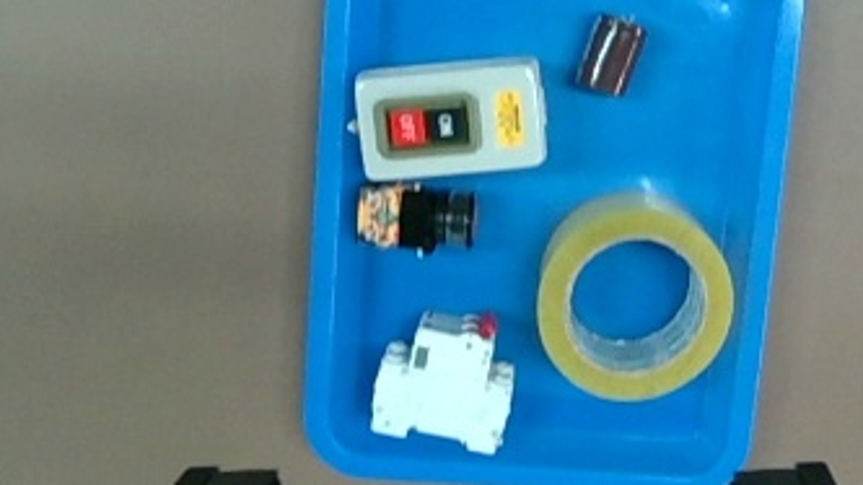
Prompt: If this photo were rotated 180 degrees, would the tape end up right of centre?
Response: no

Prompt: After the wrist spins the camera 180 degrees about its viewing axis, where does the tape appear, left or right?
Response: left

